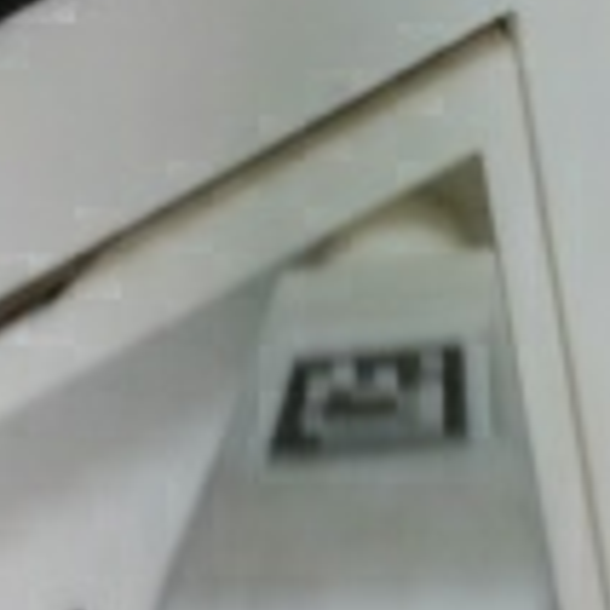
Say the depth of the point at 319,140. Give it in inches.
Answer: 5.1 inches
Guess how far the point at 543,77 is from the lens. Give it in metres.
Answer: 0.124 metres
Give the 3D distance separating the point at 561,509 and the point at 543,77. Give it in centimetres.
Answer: 3.7 centimetres
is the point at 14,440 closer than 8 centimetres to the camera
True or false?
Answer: False
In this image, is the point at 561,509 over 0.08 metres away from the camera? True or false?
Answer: True
